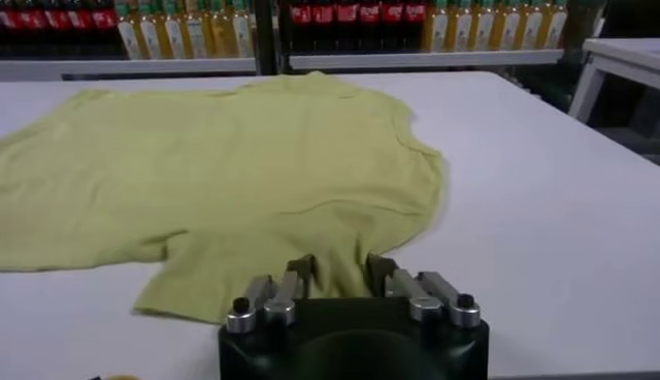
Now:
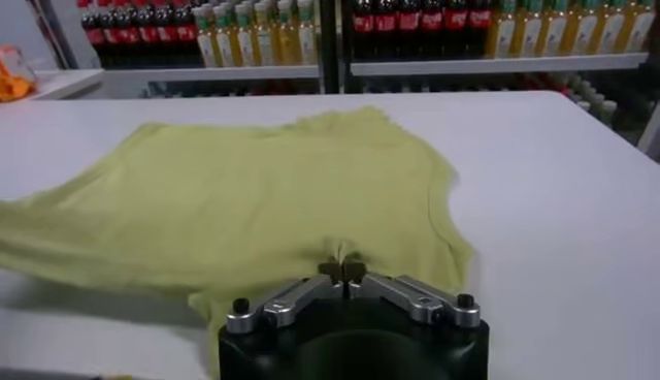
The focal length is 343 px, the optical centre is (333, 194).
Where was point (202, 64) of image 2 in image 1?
[125, 55]
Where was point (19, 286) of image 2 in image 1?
out of view
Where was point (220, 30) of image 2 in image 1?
[144, 17]
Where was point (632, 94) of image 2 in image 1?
[552, 88]
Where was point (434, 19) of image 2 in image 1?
[371, 11]
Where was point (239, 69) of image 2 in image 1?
[168, 61]
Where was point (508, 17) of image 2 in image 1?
[441, 12]
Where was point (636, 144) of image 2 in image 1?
hidden
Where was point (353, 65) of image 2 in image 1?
[292, 58]
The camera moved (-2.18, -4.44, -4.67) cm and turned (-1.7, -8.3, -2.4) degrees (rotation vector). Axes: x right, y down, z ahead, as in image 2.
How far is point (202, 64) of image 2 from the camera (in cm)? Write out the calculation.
In image 1: (125, 55)
Lens distortion: small
With the camera's turn undone = (125, 55) rotated by (1.7, 8.3, 2.4) degrees = (191, 46)
Parallax in y = 46 - 64 = -18 px
Pixels from centre = 46 - 194 = -148 px
Depth = (focal length × move down - pixels from centre × move ahead) / parallax = (343 × (-4.44) - (-148) × (-4.67)) / (-18) = (-1522.92 - 691.16) / (-18) = -2214.08 / (-18) = 123.0 cm
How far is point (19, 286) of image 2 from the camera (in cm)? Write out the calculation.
In image 1: out of view, so can't triangulate
Depth by eye ≈ 33.1 cm
